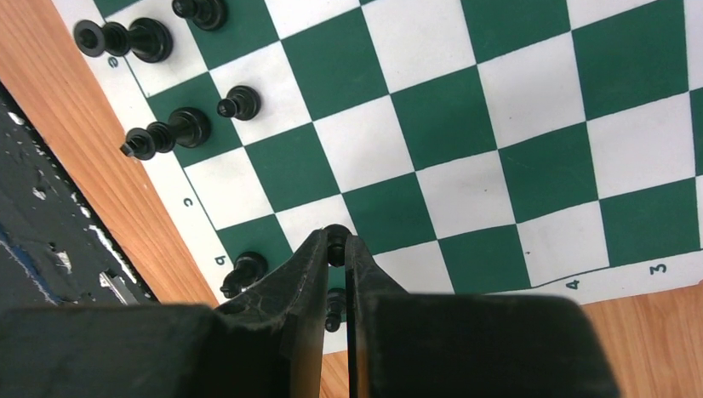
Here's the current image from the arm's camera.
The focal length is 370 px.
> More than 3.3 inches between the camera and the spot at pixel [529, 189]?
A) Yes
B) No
A) Yes
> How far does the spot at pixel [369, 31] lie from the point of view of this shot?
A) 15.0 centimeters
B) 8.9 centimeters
A) 15.0 centimeters
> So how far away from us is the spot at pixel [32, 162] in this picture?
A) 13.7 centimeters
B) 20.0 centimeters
B) 20.0 centimeters
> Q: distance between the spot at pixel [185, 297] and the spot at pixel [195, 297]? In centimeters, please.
0.7 centimeters
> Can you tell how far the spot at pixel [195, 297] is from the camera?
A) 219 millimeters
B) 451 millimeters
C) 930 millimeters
A) 219 millimeters
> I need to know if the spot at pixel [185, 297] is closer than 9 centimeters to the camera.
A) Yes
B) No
B) No
